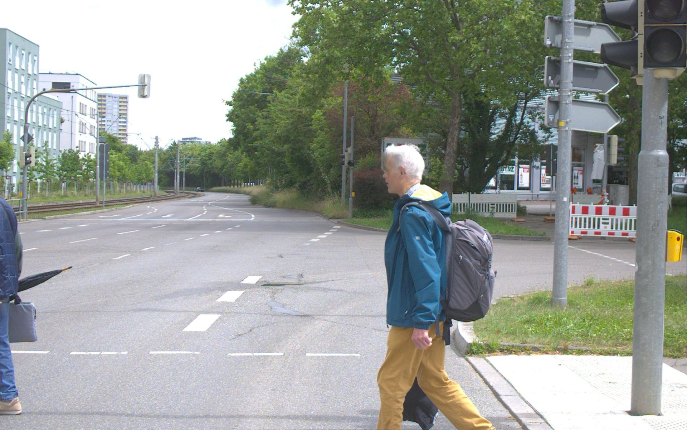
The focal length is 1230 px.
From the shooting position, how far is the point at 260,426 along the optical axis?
798cm

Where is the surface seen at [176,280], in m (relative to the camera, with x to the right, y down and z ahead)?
(-2.53, 1.07, 18.82)

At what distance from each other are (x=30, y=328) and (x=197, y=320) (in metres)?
5.52

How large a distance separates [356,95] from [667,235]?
76.2 feet

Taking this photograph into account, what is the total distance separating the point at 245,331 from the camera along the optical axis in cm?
1287

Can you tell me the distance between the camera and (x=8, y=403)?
802 cm

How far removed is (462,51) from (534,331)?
34.3 metres

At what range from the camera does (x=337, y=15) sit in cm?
4076

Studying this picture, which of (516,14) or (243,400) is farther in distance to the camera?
(516,14)

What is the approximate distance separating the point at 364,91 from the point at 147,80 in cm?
1095

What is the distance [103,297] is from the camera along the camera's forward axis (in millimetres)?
16171

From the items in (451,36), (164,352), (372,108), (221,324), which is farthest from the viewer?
(372,108)

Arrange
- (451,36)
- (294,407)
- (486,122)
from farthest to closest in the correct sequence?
(486,122) → (451,36) → (294,407)

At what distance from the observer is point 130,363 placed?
10.6m

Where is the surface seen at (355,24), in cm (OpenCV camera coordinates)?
(52, -681, 4520)

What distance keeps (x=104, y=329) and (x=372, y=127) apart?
48.9 meters

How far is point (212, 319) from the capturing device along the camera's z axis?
1374 cm

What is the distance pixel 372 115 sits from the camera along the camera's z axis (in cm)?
5913

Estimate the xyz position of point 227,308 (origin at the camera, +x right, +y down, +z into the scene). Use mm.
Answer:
(-1392, 1186, 14981)

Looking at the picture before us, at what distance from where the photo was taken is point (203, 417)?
832 centimetres

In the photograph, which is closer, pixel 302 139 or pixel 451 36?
pixel 451 36

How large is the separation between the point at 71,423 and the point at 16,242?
1.22 meters

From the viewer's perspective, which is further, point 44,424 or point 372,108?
point 372,108
